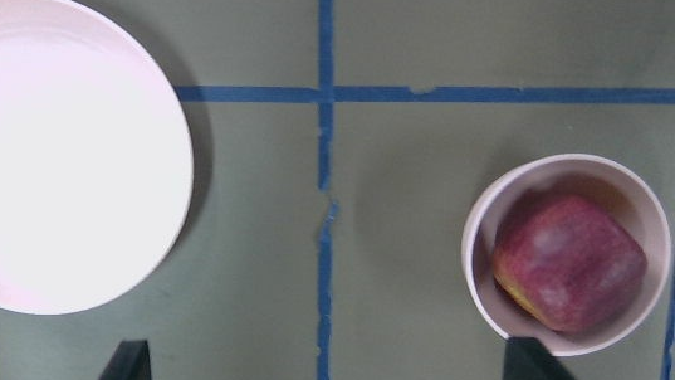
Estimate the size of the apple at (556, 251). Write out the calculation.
Real size ≈ 8.6 cm
Endpoints: (514, 209), (617, 312)
Apparent size = sqrt((617 - 514)^2 + (312 - 209)^2) = 146 px
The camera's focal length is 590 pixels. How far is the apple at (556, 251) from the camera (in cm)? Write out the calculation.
Distance = focal length * real size / apparent size = 590 * 8.6 / 146 = 34.8 cm
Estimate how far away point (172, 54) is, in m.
0.378
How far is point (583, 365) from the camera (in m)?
0.415
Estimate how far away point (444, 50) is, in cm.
37.7
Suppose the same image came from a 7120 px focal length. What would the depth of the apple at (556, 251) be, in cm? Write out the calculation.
Distance = focal length * real size / apparent size = 7120 * 8.6 / 146 = 419.4 cm
